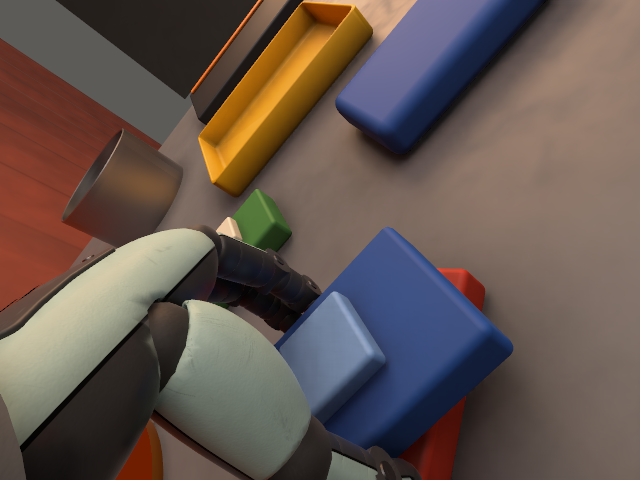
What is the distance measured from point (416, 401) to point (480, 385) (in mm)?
50

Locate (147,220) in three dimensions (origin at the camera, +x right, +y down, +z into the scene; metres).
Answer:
(-0.227, -0.026, 0.514)

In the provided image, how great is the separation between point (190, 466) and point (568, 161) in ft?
0.862

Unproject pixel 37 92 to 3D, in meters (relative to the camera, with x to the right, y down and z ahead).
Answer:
(-1.142, -0.596, 1.580)

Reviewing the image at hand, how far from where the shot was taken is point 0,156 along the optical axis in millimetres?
1072

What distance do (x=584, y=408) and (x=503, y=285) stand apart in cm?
5.0

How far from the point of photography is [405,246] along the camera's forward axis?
138mm

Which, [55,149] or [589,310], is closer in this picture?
[589,310]

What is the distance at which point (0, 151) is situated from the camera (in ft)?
3.575

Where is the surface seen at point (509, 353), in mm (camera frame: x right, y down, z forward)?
(55, 33, 113)

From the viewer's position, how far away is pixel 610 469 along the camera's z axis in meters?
0.111

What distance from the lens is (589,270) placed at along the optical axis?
139 millimetres

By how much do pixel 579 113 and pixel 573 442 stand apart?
0.133 metres

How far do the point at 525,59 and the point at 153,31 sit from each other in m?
5.786

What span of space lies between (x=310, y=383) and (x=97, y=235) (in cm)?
49.5

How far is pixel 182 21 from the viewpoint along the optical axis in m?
4.971

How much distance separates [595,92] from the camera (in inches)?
6.68

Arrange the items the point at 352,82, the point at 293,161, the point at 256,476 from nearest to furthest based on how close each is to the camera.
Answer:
the point at 256,476 → the point at 352,82 → the point at 293,161

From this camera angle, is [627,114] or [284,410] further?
[627,114]

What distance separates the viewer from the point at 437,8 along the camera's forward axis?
23.8 cm

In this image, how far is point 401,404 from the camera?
0.362ft

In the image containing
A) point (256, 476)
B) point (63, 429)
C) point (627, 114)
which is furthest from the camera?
point (627, 114)

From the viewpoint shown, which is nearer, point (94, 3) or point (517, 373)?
point (517, 373)
